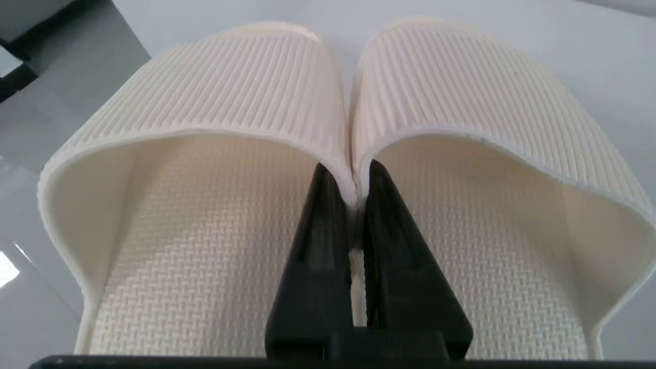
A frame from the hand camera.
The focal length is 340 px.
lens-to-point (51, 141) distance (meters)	1.28
